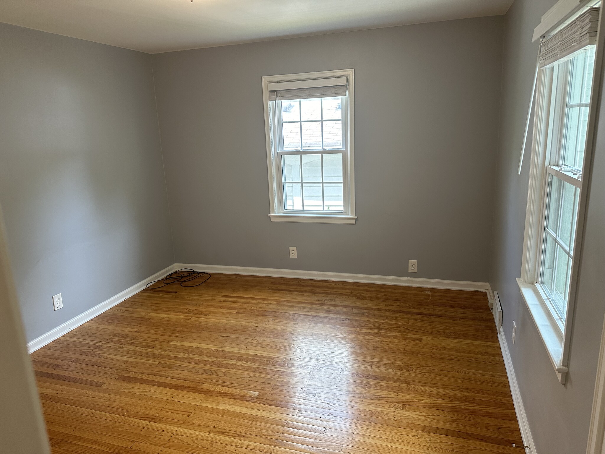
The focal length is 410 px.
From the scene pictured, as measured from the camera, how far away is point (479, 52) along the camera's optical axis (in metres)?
3.54

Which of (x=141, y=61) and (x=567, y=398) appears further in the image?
(x=141, y=61)

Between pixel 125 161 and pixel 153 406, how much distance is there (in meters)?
2.54

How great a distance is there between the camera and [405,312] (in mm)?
3635

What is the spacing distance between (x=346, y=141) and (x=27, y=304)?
10.1ft

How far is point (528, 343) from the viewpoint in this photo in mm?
2195

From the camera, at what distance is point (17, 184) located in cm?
309

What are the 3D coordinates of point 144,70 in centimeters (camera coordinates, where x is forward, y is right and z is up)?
(436, -167, 166)

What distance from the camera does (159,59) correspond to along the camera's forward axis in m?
4.42

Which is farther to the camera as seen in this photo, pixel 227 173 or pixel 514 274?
pixel 227 173

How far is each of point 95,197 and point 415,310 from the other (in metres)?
3.09

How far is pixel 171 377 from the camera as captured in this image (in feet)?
9.34

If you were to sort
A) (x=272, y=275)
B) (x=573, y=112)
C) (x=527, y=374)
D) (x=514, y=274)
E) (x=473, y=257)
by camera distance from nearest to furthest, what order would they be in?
1. (x=573, y=112)
2. (x=527, y=374)
3. (x=514, y=274)
4. (x=473, y=257)
5. (x=272, y=275)

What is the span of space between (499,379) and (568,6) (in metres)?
2.12

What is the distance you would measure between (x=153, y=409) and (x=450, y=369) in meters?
1.93

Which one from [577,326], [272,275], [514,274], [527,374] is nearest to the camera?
[577,326]

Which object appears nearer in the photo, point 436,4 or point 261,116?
point 436,4

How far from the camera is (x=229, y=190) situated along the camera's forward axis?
15.0 ft

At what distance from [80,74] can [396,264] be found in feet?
11.2

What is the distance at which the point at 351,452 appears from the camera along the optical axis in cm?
212

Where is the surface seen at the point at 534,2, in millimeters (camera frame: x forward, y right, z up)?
(2316, 1301, 1258)

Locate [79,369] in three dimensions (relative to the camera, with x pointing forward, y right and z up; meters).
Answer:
(3.00, -1.62, -1.03)

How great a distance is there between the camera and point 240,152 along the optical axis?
4.41 m
